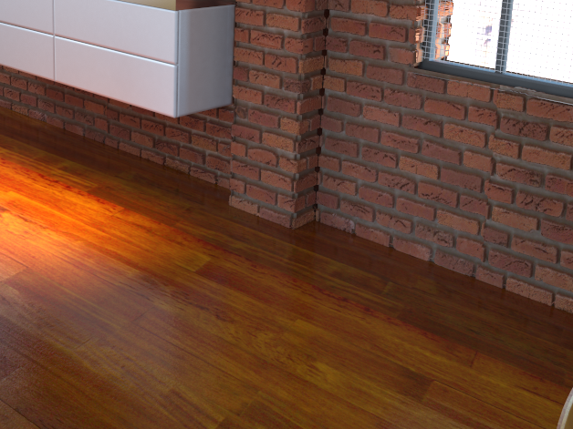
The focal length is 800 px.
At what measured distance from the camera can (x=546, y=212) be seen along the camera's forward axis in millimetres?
2636

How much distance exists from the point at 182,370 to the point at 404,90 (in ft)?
4.10

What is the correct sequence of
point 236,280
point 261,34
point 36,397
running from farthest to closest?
point 261,34 > point 236,280 > point 36,397

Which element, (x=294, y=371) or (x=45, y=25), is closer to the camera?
(x=294, y=371)

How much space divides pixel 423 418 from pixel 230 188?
148 centimetres

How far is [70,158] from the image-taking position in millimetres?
3843

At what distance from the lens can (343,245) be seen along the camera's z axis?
10.1ft

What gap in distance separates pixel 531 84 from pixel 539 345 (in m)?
0.82

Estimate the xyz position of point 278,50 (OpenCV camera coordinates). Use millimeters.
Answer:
(-30, -622, 3012)

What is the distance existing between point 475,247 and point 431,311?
1.10 ft

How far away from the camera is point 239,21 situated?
10.1ft

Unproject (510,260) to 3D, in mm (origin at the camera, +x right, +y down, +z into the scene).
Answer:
(754, 149, 2772)

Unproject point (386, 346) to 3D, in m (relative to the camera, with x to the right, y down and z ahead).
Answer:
(0.29, 0.38, 2.45)

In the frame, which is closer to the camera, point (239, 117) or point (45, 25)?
point (239, 117)

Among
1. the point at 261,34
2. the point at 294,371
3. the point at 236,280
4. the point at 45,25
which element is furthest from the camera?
the point at 45,25

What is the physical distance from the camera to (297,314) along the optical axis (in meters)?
2.59

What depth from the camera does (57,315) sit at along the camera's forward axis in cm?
252

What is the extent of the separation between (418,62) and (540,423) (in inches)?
49.9

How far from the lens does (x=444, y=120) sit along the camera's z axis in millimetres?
2792

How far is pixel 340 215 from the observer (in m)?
3.22

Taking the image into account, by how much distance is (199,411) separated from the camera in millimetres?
2131

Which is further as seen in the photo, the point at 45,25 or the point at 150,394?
the point at 45,25

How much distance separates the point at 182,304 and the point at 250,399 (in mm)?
528
